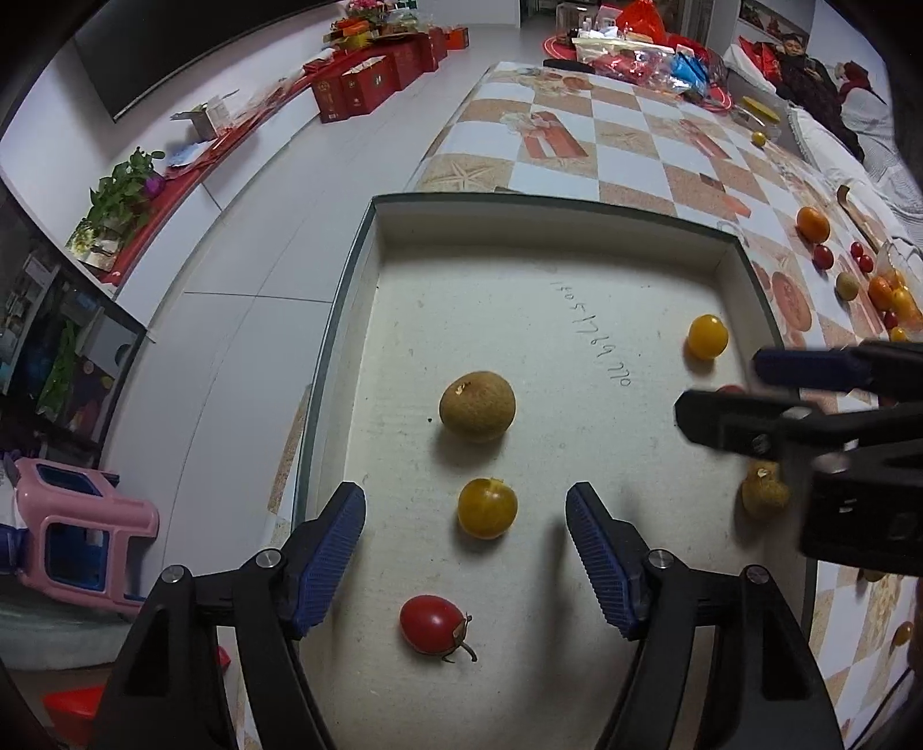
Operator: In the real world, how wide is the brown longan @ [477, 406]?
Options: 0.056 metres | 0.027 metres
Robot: 0.027 metres
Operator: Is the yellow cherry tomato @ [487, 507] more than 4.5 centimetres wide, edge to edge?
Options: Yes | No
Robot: No
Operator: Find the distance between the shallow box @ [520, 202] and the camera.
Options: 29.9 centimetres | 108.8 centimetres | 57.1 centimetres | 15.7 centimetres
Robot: 15.7 centimetres
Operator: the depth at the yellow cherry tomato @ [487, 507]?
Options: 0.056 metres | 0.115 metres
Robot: 0.115 metres
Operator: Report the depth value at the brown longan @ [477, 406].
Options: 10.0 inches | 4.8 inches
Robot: 4.8 inches
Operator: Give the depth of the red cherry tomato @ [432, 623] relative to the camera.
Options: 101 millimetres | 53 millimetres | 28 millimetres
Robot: 101 millimetres
